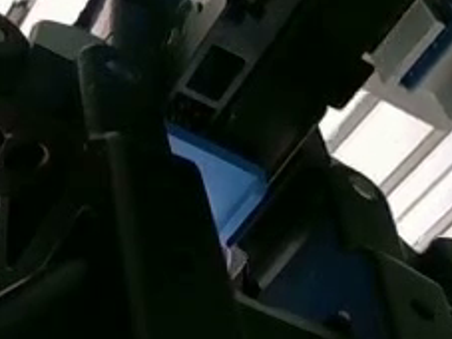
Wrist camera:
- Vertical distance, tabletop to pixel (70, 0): 0 mm
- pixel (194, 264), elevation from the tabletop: 255 mm
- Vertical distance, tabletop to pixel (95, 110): 229 mm
